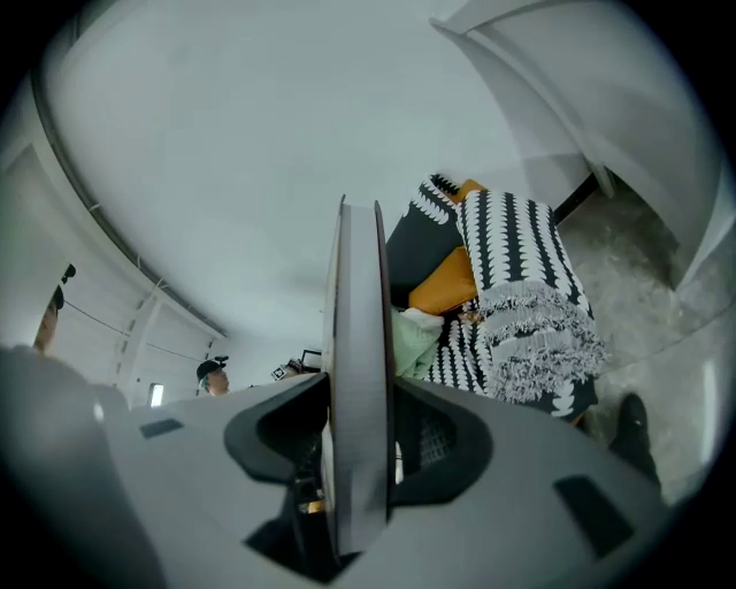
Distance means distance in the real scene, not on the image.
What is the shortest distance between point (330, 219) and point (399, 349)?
57.6 centimetres

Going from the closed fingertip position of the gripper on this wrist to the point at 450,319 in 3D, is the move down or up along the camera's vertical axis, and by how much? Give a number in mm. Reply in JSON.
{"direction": "down", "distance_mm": 37}

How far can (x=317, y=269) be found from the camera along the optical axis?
947 millimetres

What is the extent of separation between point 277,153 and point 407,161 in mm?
398

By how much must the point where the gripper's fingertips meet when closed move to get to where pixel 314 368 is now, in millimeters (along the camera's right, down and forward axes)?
(-809, 1266, 2831)

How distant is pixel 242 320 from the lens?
6.667 feet

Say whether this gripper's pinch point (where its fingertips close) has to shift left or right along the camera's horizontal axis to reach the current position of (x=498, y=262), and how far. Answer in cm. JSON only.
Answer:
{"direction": "right", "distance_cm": 26.9}

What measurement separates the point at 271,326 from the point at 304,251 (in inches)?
64.57

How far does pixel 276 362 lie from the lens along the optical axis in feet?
10.11

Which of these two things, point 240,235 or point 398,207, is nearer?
point 398,207

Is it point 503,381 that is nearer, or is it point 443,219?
point 503,381

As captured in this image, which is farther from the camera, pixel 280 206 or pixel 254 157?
pixel 280 206

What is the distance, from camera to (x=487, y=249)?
306 millimetres

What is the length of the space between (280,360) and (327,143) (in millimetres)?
3531

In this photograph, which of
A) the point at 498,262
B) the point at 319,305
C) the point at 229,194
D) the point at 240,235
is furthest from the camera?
the point at 319,305

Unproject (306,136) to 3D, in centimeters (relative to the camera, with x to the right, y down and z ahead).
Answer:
(-15.2, -45.2, 37.9)

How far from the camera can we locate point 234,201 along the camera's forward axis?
0.57 m

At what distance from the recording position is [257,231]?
28.31 inches

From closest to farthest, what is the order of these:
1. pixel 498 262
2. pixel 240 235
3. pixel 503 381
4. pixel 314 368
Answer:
pixel 503 381 < pixel 498 262 < pixel 240 235 < pixel 314 368

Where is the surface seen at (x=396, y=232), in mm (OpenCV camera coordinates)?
(137, -238, 632)

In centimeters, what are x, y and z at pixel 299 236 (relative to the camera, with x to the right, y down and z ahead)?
(-27.1, -26.5, 73.5)

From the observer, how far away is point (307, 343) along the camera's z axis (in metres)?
2.73

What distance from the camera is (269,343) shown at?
124.50 inches

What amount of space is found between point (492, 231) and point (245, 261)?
1.16 meters

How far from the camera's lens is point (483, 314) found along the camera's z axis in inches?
12.13

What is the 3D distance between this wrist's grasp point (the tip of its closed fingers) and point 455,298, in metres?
0.52

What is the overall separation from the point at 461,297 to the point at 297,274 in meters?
0.87
